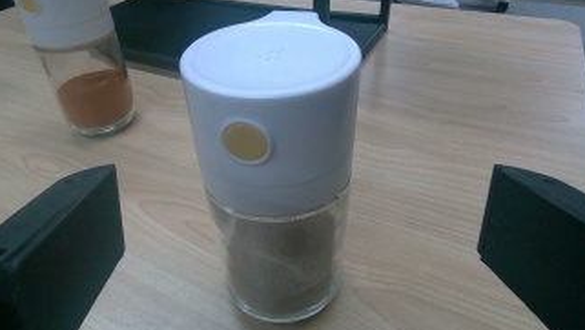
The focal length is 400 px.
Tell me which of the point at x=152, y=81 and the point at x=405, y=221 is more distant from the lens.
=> point at x=152, y=81
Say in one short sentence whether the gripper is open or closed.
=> The gripper is open.
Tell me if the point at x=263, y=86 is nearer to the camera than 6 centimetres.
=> no
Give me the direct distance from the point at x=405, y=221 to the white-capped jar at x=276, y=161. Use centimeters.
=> 15.8
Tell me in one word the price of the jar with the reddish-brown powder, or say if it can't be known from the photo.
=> Unknown
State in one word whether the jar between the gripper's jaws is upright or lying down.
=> Upright
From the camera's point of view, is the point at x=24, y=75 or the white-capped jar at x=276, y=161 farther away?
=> point at x=24, y=75
